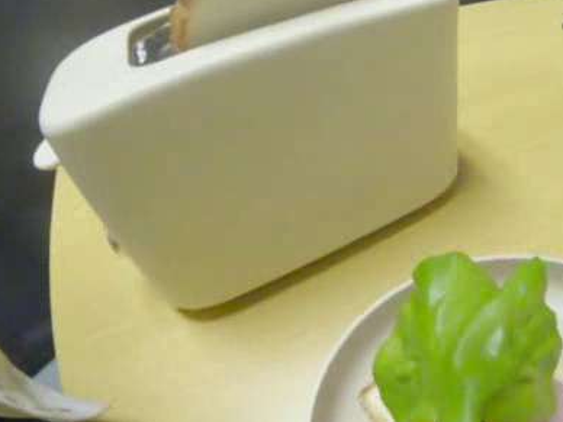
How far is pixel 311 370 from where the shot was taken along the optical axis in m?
0.253

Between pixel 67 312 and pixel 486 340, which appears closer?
pixel 486 340

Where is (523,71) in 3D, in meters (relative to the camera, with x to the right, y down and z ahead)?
(0.225, -0.166, 0.410)

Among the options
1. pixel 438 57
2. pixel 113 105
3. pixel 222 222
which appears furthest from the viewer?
pixel 222 222

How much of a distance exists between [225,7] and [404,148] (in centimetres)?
13.1

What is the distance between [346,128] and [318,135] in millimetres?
15

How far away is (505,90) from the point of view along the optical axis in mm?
391

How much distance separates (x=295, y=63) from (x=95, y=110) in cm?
8.6

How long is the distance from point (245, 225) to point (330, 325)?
83 mm

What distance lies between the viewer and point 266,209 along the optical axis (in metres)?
0.249

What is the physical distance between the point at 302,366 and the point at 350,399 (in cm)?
4.9

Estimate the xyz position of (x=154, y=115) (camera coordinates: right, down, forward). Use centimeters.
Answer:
(-5.5, -4.4, 19.0)

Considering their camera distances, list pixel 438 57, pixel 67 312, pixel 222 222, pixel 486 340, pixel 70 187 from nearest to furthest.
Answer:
pixel 486 340, pixel 438 57, pixel 222 222, pixel 67 312, pixel 70 187

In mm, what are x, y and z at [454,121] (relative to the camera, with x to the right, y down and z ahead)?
(98, -62, 262)

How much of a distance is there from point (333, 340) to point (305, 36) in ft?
0.599

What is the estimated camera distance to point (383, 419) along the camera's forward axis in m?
0.191

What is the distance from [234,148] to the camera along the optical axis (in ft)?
0.707

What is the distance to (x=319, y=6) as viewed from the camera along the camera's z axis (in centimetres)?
20.4

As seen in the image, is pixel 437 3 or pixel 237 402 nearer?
pixel 437 3

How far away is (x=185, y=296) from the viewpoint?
0.905 ft

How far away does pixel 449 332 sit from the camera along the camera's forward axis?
0.442ft

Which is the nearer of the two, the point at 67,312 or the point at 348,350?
the point at 348,350

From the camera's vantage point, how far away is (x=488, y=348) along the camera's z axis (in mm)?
127
